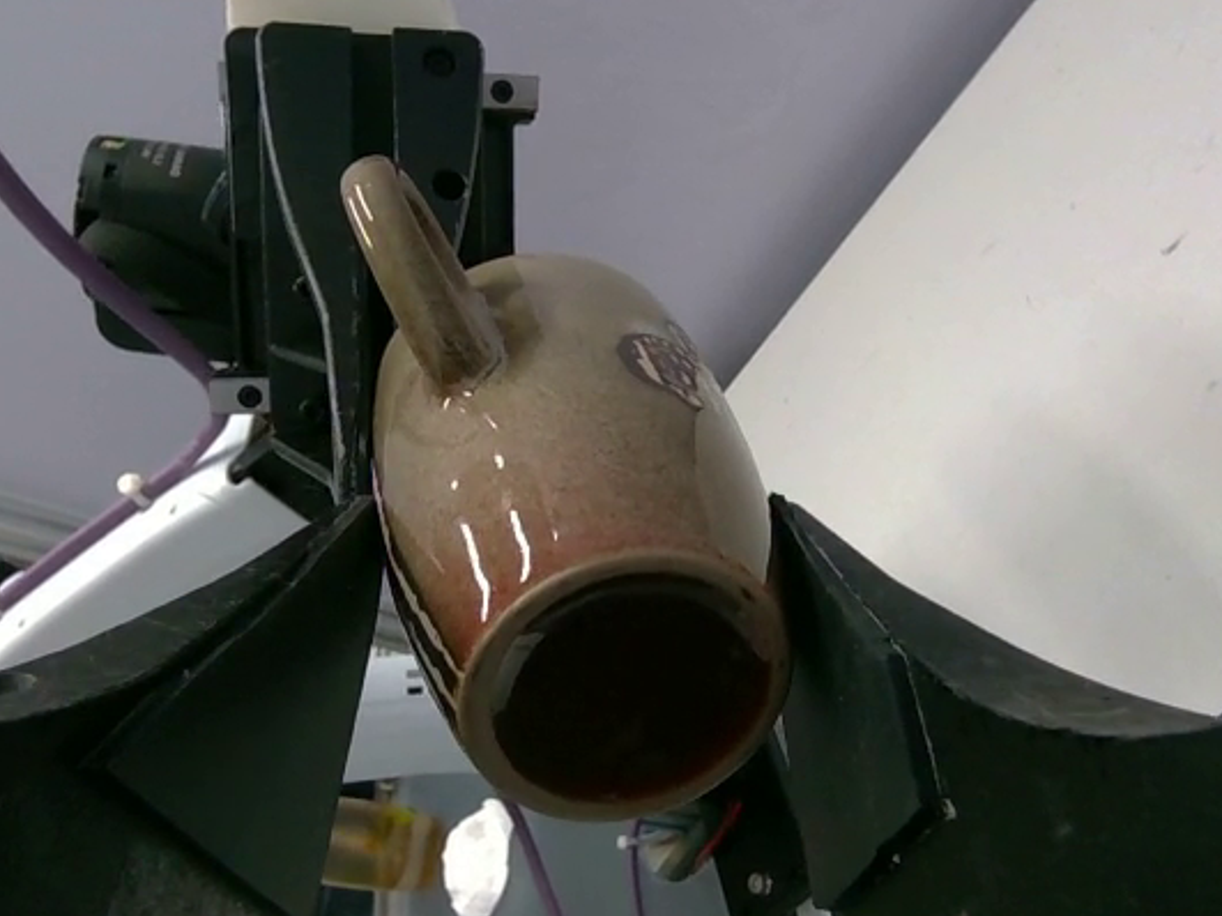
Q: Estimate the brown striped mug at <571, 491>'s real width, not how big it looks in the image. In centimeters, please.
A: ~5.4cm
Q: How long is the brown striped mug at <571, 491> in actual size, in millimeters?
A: ~90mm
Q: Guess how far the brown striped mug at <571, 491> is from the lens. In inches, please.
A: ~4.4in
